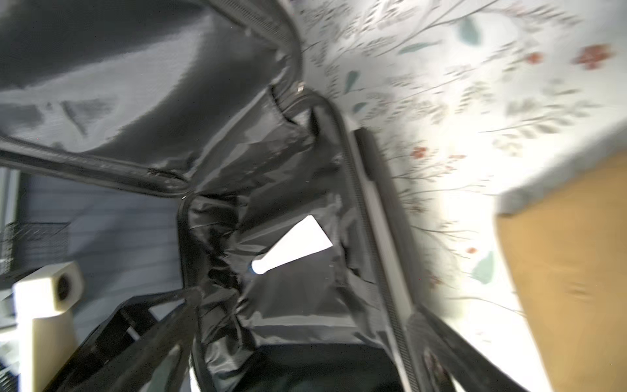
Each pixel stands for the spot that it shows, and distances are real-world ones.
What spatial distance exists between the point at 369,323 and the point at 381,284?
97mm

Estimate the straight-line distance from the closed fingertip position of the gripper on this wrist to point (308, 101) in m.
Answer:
0.186

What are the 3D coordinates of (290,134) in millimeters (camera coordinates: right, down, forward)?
(-15, -64, 265)

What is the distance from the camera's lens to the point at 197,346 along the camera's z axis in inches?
14.60

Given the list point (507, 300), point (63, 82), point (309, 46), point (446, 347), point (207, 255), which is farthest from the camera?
point (207, 255)

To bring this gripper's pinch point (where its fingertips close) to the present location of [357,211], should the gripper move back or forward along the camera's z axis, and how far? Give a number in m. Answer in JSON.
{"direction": "forward", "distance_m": 0.086}

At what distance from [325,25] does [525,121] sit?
28.0 centimetres

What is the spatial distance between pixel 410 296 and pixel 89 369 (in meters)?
0.274

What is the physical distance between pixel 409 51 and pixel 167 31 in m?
0.244

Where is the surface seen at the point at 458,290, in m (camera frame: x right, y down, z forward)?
(0.152, 0.091, 0.213)

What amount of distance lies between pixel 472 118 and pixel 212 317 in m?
0.464

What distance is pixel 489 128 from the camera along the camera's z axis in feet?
0.657

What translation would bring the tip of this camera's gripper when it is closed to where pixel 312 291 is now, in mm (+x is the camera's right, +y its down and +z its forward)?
(16, 83, 219)

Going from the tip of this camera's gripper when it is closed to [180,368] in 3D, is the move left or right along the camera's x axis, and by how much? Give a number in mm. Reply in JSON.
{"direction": "left", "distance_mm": 44}

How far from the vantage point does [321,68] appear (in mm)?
337

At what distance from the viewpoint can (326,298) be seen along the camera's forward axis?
0.963 feet

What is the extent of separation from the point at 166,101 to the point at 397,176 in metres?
0.271

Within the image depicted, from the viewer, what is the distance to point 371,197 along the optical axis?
7.51 inches

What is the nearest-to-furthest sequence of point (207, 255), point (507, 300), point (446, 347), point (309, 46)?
1. point (446, 347)
2. point (507, 300)
3. point (309, 46)
4. point (207, 255)

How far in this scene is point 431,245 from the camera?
0.230 metres

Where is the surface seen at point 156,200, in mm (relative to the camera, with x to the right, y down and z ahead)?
(-514, 31, 776)

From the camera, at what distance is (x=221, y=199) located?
416 millimetres

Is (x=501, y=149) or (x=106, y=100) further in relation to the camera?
(x=106, y=100)

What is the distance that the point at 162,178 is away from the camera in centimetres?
38.6

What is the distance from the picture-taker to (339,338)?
301mm

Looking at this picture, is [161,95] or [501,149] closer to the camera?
[501,149]

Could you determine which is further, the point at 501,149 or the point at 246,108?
the point at 246,108
